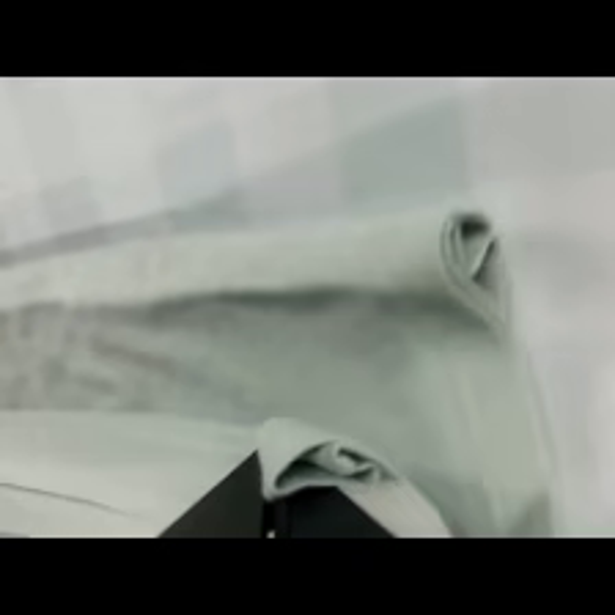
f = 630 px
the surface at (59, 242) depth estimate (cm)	30.7
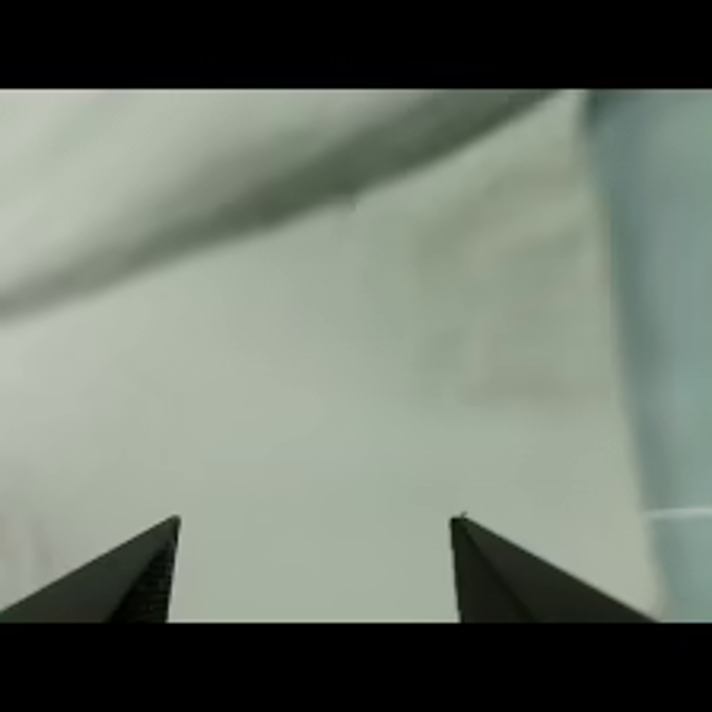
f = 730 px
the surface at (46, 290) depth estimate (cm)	34.7
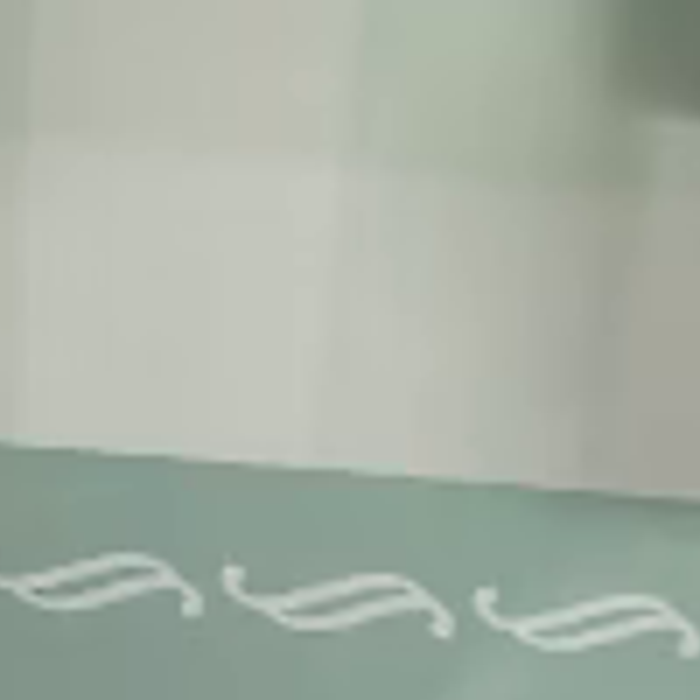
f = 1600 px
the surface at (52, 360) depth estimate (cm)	23.2
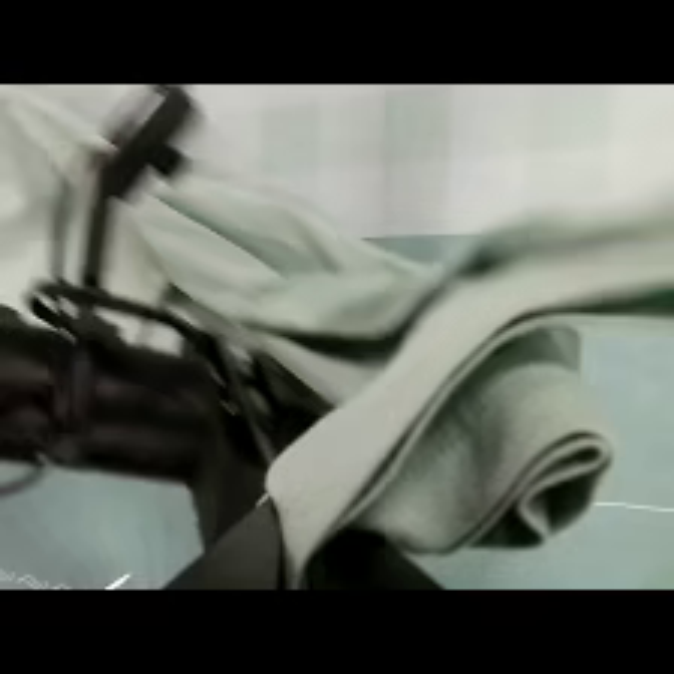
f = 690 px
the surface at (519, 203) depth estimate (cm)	36.0
